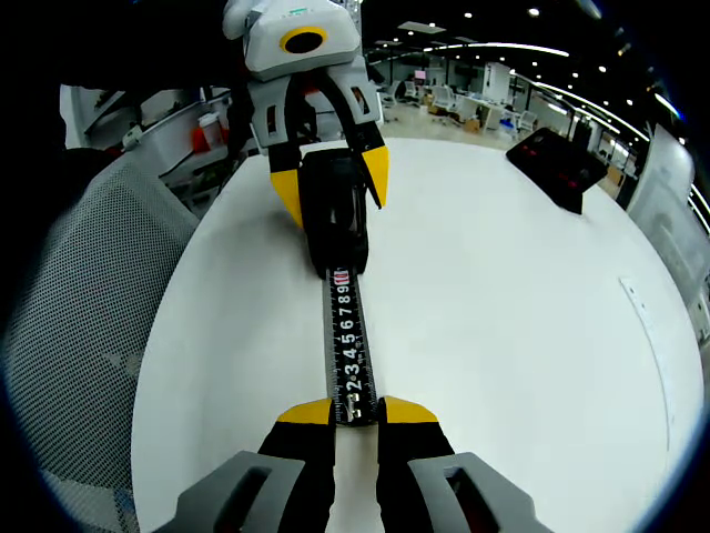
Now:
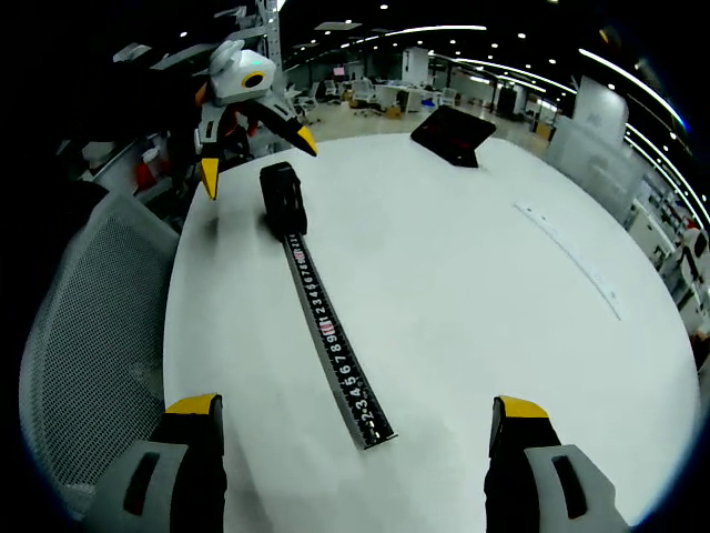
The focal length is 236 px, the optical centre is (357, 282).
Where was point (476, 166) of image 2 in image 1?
[580, 213]
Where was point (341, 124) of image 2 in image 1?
[418, 128]
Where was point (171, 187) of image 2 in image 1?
[225, 157]
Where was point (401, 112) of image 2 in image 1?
[479, 127]
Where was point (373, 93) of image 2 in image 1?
[453, 102]
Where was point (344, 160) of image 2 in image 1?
[429, 166]
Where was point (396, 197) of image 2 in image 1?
[501, 240]
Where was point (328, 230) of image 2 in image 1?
[398, 277]
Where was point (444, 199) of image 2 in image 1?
[557, 258]
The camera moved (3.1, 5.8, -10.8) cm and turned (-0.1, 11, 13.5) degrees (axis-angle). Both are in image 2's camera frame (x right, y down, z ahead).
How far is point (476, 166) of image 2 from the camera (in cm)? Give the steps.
Match in image 1: (580, 213)
Lens distortion: too large to triangulate
Depth ≈ 42.7 cm
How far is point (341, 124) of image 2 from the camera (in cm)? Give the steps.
Match in image 1: (418, 128)
Lens distortion: too large to triangulate
Depth ≈ 296.2 cm
